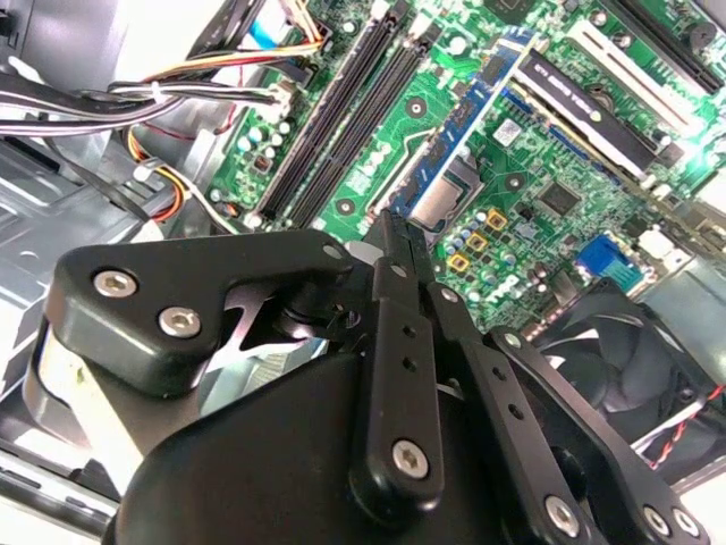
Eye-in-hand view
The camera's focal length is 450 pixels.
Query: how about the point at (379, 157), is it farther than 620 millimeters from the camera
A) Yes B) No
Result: B
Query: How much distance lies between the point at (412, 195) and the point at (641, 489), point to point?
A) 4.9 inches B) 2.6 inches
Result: A
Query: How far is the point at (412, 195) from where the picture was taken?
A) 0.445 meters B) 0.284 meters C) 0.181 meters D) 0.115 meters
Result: C
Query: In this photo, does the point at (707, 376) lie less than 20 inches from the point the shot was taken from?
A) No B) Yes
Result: B
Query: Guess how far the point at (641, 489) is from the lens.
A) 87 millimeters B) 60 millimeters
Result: A
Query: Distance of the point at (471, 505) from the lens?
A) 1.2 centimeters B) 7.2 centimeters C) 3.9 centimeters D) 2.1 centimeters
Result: B
